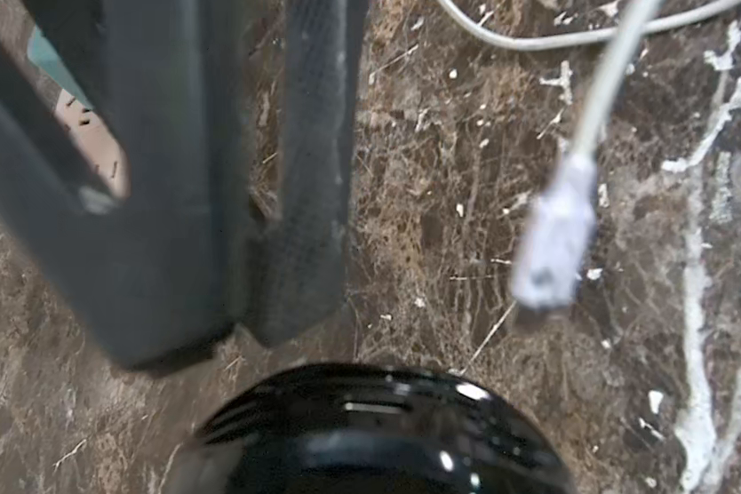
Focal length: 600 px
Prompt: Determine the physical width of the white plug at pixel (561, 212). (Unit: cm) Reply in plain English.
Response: The white plug at pixel (561, 212) has a width of 2.1 cm.

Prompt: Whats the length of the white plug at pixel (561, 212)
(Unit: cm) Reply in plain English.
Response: At full length, the white plug at pixel (561, 212) measures close to 4.9 cm.

